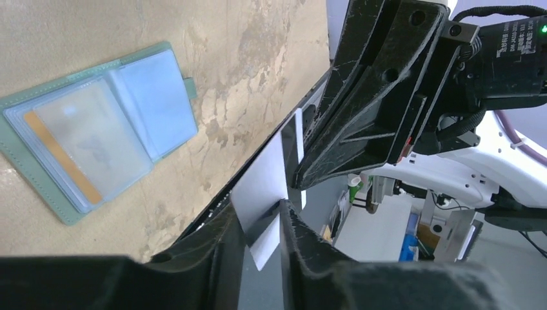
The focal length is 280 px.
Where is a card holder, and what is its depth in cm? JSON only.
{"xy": [97, 125], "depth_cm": 22.3}
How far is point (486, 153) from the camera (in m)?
0.310
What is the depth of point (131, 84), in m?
0.241
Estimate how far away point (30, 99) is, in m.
0.190
